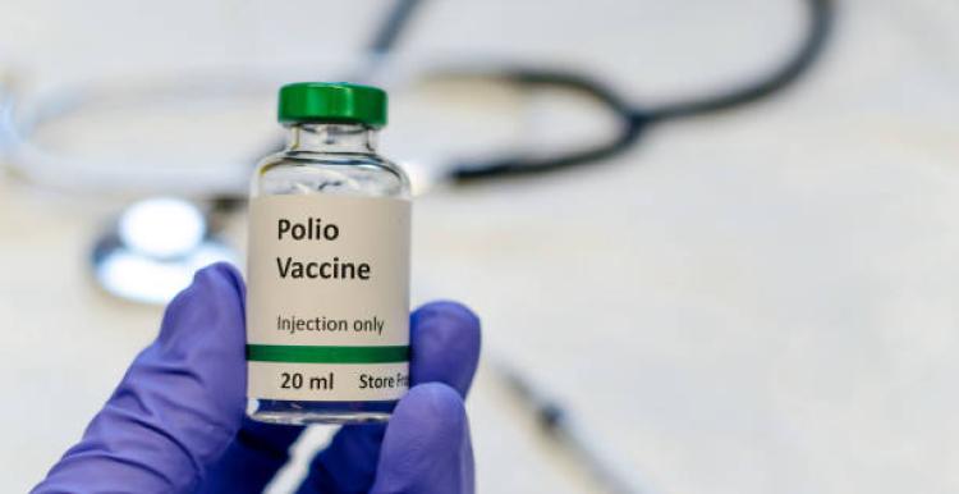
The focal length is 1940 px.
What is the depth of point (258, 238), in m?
0.36
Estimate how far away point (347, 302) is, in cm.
35.8
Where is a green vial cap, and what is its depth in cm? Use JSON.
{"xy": [333, 104], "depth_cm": 36.0}
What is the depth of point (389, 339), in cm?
36.5
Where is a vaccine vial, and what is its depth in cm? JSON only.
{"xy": [329, 264], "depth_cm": 35.8}
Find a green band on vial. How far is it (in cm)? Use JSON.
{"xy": [326, 353], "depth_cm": 35.6}
